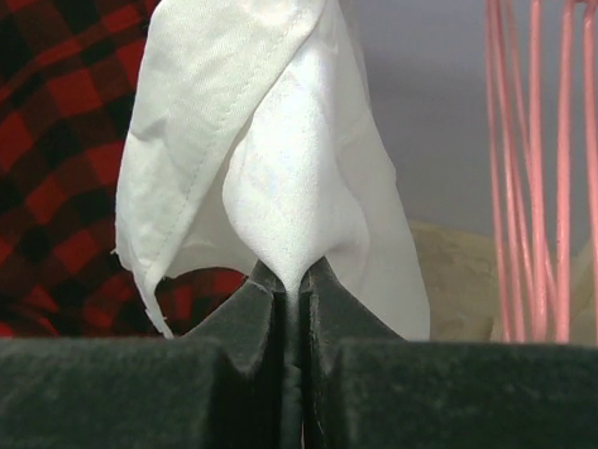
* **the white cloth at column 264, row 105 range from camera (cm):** 12.3
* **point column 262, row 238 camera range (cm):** 11.5
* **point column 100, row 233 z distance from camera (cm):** 55.2
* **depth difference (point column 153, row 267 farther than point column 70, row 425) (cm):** 13.6
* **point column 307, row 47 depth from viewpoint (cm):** 12.2
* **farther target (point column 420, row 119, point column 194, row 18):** point column 420, row 119
